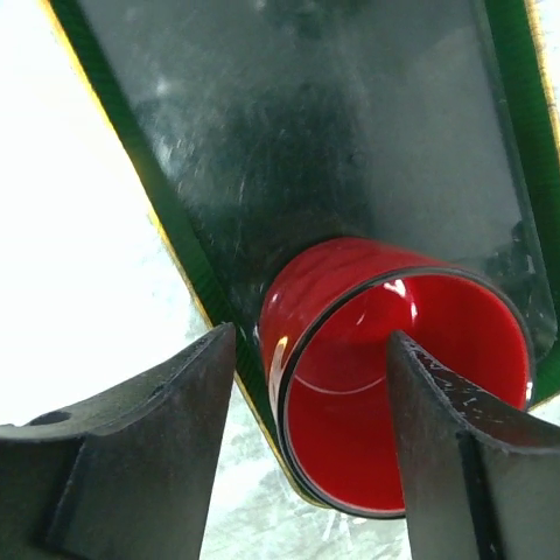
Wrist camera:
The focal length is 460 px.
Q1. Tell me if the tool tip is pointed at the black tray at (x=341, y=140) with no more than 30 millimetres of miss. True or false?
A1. True.

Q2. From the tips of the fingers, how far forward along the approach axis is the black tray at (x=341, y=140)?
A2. 0.100 metres.

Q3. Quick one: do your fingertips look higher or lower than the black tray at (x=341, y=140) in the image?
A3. Lower.

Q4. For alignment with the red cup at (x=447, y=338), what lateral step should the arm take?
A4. Right by 0.055 metres.

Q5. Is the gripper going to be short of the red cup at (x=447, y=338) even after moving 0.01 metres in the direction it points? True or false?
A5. True.

